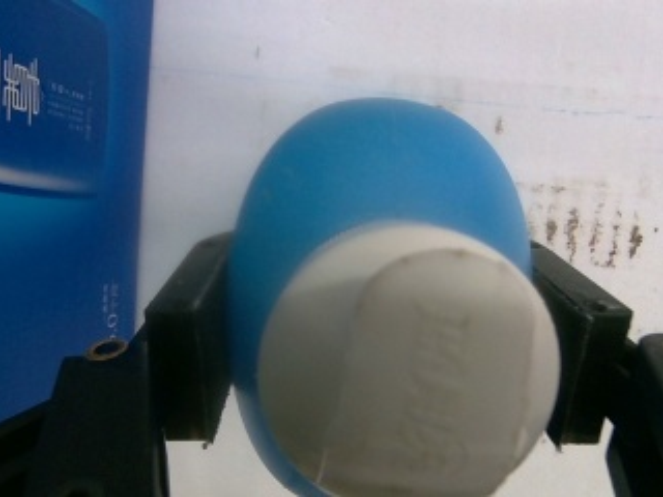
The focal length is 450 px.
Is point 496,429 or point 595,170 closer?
point 496,429

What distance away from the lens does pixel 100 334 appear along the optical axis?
19.8 centimetres

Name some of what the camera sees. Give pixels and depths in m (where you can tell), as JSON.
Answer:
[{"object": "bottle", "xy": [367, 177]}, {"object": "white cap", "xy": [411, 363], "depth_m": 0.061}]

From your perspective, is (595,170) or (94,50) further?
(595,170)

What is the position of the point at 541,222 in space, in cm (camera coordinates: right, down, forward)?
(10.9, -1.3, 23.5)

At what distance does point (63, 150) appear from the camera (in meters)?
0.153

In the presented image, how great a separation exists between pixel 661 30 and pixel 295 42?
7.05 inches

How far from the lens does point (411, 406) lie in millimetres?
62

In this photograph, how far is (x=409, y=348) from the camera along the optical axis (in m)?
0.060

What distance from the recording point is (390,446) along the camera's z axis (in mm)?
63

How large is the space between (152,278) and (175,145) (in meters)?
0.070

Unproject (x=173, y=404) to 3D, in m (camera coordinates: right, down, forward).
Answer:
(-0.027, 0.027, 0.076)

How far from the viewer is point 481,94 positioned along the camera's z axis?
22.5 cm

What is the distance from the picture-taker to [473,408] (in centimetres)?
6.2

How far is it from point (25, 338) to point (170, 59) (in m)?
0.145

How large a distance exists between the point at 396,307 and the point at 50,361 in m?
0.153

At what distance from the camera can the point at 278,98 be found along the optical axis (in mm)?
223

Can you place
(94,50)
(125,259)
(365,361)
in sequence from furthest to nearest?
(125,259)
(94,50)
(365,361)
